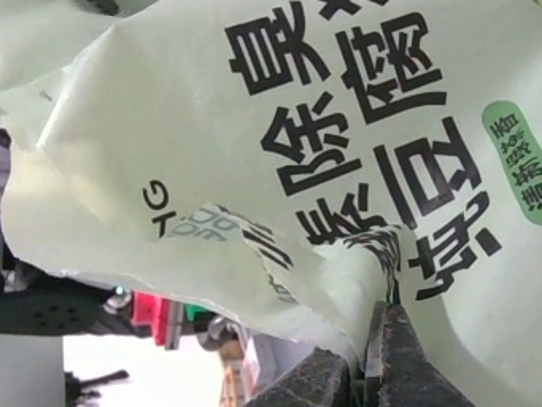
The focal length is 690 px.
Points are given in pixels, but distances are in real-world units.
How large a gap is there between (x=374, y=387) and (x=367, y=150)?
0.294 feet

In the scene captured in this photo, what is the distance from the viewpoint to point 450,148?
173mm

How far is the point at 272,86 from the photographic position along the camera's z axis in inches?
7.03

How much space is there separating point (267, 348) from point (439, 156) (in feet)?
2.42

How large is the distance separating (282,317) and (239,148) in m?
0.05

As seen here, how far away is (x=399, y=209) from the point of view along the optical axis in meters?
0.17

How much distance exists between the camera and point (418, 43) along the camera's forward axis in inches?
7.06

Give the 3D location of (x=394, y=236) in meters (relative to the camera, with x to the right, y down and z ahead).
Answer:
(0.031, 0.008, 0.167)

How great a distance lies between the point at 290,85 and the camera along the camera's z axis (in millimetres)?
178

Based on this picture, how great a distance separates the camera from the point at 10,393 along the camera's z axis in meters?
0.96

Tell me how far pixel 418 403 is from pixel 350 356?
2.4cm

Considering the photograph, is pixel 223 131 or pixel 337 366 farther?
pixel 223 131

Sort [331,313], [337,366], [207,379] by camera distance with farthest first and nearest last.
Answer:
[207,379], [331,313], [337,366]

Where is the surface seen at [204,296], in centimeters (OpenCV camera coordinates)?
(-1.4, 2.1, 15.9)

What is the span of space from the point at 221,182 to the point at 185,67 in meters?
0.03

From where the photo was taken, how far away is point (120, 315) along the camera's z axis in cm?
160.8

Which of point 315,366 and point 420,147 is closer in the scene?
point 315,366

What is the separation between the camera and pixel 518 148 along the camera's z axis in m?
0.17

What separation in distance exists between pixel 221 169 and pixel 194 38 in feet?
0.11

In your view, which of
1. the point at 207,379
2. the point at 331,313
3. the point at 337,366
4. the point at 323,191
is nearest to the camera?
the point at 337,366

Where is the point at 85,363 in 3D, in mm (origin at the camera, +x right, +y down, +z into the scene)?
(-801, 709, 3227)

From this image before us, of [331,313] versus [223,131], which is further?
[223,131]

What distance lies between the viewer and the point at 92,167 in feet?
0.56
